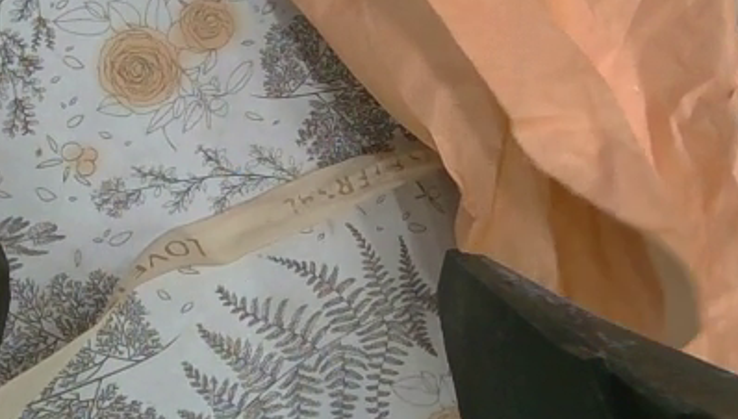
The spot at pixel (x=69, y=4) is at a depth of 0.352 m.
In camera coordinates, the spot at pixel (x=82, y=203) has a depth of 0.343 m.
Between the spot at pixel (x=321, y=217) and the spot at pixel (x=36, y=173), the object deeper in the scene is the spot at pixel (x=321, y=217).
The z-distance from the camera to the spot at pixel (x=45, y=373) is 0.328 m.
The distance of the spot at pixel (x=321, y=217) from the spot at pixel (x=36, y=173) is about 0.136 m.
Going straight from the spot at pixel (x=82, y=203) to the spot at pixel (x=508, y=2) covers 0.207 m.
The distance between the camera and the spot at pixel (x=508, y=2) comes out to 0.356 m.
